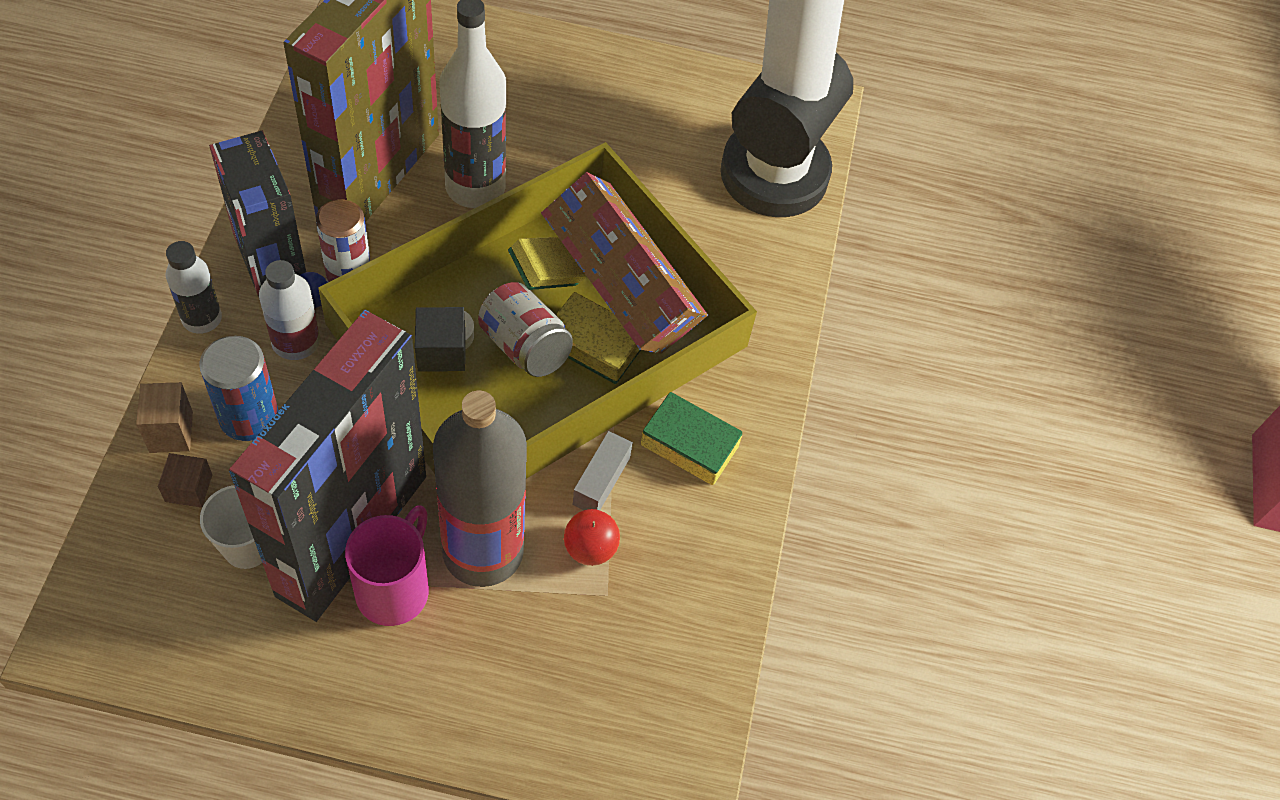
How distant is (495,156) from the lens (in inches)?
66.46

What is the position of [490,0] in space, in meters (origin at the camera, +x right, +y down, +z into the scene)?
(-0.344, -0.919, 3.230)

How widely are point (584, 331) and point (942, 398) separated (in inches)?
52.45

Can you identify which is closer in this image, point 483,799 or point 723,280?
point 483,799

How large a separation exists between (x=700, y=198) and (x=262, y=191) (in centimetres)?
55.4

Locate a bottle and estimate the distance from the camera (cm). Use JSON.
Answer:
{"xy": [473, 114], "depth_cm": 160.8}

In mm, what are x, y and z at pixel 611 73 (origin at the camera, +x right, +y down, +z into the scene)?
(-38, -439, 1890)

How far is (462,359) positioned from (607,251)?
204 mm

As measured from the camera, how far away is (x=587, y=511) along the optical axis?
1502 mm

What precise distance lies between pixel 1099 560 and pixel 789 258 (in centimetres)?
120.1

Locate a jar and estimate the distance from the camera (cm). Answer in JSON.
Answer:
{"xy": [525, 329], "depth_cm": 155.5}

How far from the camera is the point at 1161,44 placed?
3.341 m

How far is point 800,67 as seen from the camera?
5.256ft

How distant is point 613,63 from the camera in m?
1.900

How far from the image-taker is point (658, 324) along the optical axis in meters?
1.556

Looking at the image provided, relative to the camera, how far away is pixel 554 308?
5.529ft

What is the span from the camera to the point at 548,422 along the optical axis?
160.5 centimetres

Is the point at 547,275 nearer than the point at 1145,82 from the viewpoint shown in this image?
Yes

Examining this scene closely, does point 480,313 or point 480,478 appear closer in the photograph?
point 480,478
